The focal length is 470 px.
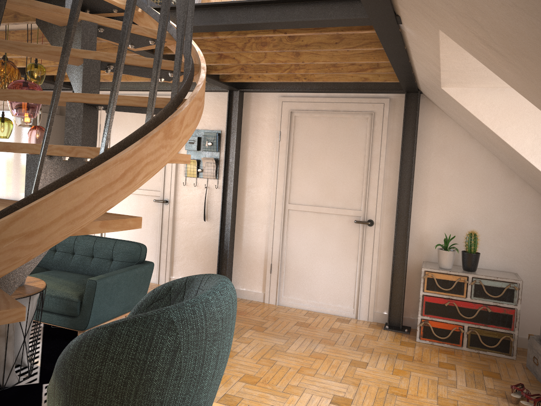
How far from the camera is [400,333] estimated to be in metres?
4.54

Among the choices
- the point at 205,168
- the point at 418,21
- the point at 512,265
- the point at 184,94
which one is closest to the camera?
the point at 184,94

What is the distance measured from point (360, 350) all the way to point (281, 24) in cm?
281

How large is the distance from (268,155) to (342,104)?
39.0 inches

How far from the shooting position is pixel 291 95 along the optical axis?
202 inches

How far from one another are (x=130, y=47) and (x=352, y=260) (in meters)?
3.16

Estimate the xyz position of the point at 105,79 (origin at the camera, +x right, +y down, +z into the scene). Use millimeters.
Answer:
(-1888, -1193, 5370)

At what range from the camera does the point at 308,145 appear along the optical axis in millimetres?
5068

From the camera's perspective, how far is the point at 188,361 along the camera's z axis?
6.49 ft

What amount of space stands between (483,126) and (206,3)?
2.15 meters

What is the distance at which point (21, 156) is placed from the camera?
18.9ft

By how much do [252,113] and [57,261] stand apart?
8.28 feet

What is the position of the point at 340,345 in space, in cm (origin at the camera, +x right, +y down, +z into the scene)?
(62, 143, 412)

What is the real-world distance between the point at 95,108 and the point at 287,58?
2.02 m

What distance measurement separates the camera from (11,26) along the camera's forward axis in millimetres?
3675

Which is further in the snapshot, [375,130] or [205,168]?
[205,168]

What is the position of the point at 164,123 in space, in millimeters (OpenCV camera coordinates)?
(-381, -213, 1675)

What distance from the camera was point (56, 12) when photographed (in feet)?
7.48

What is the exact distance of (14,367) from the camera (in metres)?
3.05

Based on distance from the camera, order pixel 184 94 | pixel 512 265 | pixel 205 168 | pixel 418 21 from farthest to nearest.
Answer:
pixel 205 168 > pixel 512 265 > pixel 418 21 > pixel 184 94

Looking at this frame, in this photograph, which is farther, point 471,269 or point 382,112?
point 382,112

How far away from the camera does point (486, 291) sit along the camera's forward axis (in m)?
4.14

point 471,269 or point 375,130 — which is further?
point 375,130
